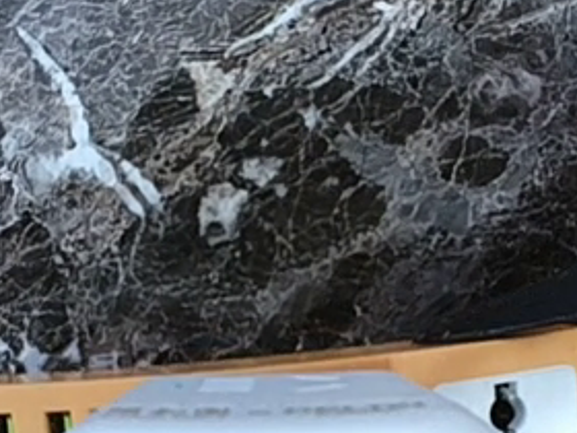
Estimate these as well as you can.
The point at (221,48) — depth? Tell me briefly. Estimated at 19.5cm.
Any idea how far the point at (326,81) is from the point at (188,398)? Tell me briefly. Just about 12.3cm.
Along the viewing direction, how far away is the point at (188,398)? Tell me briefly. 8.8cm from the camera.
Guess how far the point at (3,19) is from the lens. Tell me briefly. 19.7cm from the camera.
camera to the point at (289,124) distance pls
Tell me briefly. Approximately 19.1cm.
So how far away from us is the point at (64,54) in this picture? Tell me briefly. Approximately 19.5cm.
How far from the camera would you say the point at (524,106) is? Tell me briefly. About 19.2cm from the camera.
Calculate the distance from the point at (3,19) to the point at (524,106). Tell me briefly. That's roughly 15.6cm.
